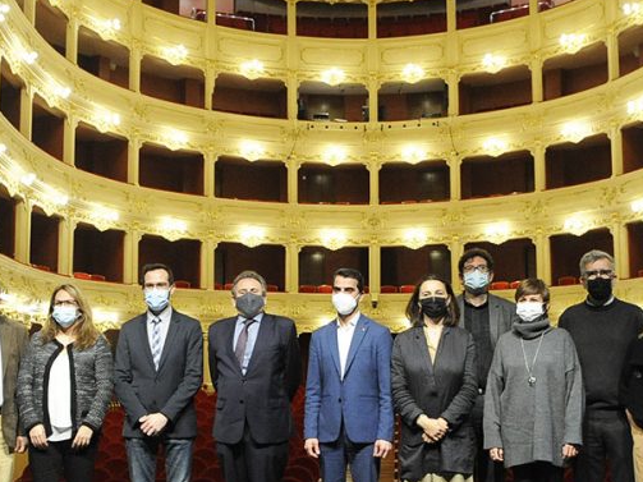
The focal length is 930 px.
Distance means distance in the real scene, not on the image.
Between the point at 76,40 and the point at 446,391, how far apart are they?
58.2 ft

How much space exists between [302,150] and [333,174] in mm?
1605

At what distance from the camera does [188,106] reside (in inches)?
924

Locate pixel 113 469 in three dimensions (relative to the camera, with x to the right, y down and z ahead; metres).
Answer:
(-2.01, 2.21, 8.91)

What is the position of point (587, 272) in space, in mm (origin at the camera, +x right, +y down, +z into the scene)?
(1410, 170, 4914)

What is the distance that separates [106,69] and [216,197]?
414 centimetres

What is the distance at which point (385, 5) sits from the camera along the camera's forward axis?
2591 cm

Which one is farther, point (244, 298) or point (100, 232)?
point (100, 232)

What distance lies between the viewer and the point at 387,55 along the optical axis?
2449 cm

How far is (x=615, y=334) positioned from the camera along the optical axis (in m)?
4.82

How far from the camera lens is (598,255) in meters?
4.91

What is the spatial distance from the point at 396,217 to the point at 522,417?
19133 mm

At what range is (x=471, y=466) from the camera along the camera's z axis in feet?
15.7

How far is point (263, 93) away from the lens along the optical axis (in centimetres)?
2551

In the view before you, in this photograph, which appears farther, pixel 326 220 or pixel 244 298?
pixel 326 220

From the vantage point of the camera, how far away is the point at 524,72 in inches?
955

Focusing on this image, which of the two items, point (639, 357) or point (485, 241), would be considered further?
point (485, 241)

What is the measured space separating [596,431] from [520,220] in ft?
59.6

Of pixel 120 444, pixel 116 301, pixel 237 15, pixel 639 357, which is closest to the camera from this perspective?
pixel 639 357

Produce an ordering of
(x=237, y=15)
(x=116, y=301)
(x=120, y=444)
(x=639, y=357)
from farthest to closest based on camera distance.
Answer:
(x=237, y=15), (x=116, y=301), (x=120, y=444), (x=639, y=357)

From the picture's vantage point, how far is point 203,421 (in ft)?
45.5

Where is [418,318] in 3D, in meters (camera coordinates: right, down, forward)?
(0.53, 0.42, 5.04)

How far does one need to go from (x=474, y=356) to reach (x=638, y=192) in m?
16.8
